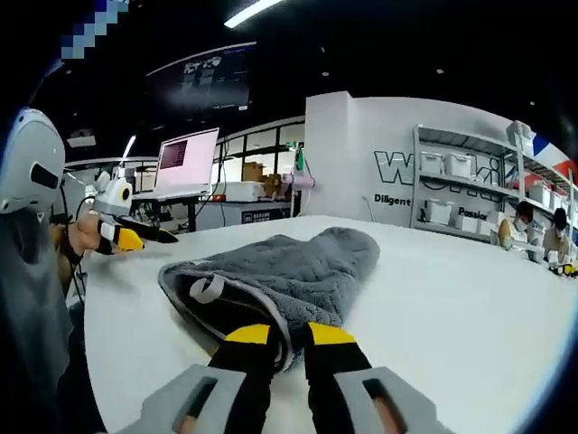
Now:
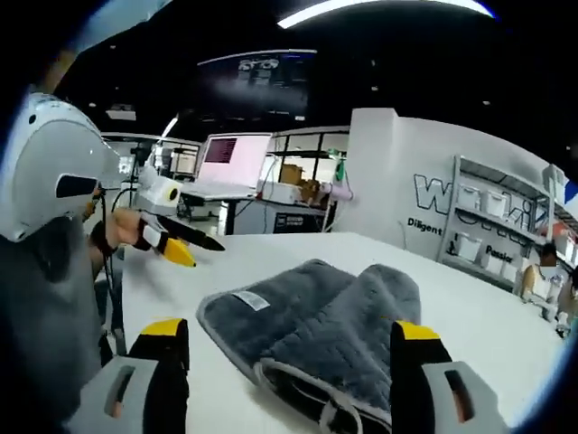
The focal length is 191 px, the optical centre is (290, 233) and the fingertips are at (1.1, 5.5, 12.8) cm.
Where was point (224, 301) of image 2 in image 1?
[181, 267]
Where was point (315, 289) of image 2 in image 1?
[270, 257]
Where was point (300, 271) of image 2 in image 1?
[258, 244]
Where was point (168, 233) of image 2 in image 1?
[121, 226]
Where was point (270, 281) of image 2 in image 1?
[227, 253]
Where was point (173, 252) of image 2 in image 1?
[125, 239]
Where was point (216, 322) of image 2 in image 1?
[173, 282]
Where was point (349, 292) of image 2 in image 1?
[298, 249]
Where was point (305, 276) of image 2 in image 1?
[262, 246]
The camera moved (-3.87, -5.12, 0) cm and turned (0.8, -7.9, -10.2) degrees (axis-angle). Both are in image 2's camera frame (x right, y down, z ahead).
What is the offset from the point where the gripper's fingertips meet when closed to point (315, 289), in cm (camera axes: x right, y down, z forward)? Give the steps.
In image 1: (270, 257)
Lens distortion: too large to triangulate
Depth by eye ≈ 32.2 cm
Right of the camera ≈ 4.5 cm
Down from the camera ≈ 9.8 cm
Offset = (right, down, depth) − fingertips = (4.5, 9.8, 32.2) − (1.1, 5.5, 12.8) = (3.4, 4.3, 19.4) cm
Would closing now pinch that exact spot? no
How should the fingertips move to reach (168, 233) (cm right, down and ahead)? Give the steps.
In image 1: (121, 226)
Lens distortion: too large to triangulate
Depth by eye ≈ 23.1 cm
Right of the camera ≈ -17.2 cm
Down from the camera ≈ 0.0 cm
Offset = (right, down, depth) − fingertips = (-17.2, 0.0, 23.1) − (1.1, 5.5, 12.8) = (-18.3, -5.5, 10.3) cm
Would closing now pinch that exact spot? no
